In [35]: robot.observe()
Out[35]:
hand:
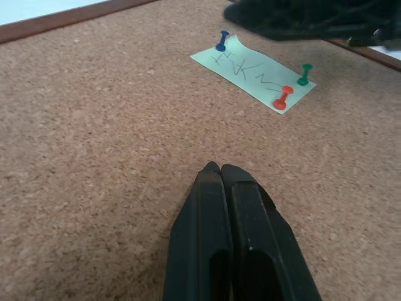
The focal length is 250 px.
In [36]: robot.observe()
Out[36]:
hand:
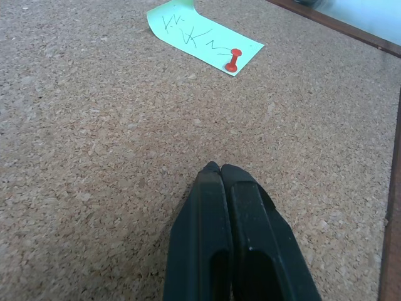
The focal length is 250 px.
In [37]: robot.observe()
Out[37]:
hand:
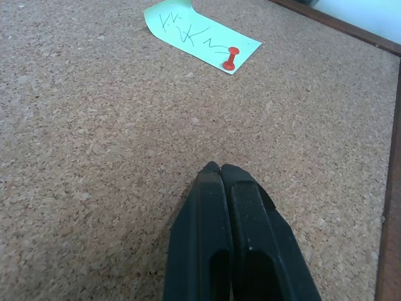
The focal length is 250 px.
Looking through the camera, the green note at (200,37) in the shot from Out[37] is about 17 cm away.
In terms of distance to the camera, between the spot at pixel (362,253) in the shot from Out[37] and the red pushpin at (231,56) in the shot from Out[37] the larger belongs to the red pushpin at (231,56) in the shot from Out[37].
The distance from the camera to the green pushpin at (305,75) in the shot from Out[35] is 17 cm.
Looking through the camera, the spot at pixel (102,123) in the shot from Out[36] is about 11 cm away.
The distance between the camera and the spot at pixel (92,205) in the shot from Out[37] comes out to 9 cm.
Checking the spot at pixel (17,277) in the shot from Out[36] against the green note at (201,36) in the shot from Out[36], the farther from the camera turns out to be the green note at (201,36) in the shot from Out[36].
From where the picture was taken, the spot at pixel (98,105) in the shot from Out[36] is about 12 cm away.
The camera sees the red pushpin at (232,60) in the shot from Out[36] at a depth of 15 cm.
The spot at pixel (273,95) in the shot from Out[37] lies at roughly 15 cm from the camera.
